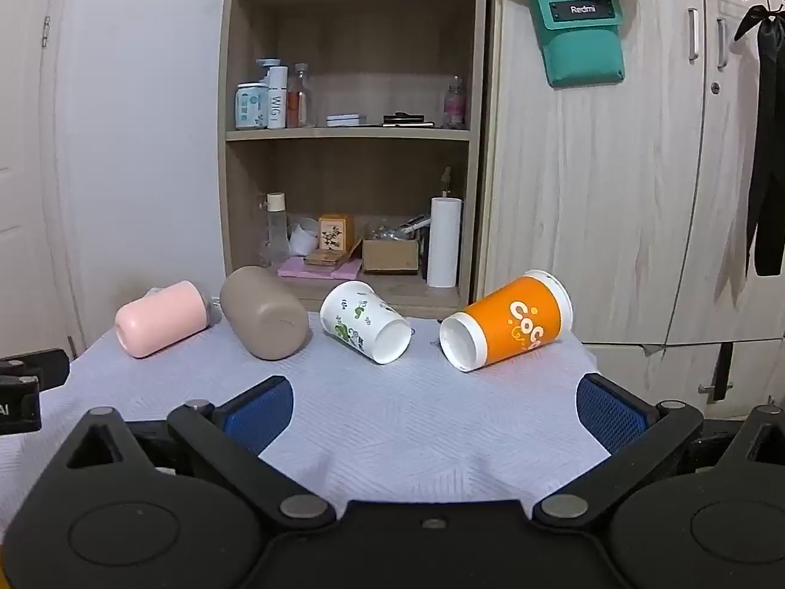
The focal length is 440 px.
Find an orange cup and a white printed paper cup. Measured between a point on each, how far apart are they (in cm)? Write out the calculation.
Orange cup: at (528, 313), depth ≈ 45.4 cm
White printed paper cup: at (354, 316), depth ≈ 44.6 cm
Difference in the image plane ≈ 18.0 cm
Depth difference = 45.4 - 44.6 = 0.8 cm
Total distance = √(difference in the image plane² + depth difference²) = √(18.0² + 0.8²) = 18.0 cm
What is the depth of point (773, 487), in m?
0.049
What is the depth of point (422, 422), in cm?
36.5
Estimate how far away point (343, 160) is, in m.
1.028
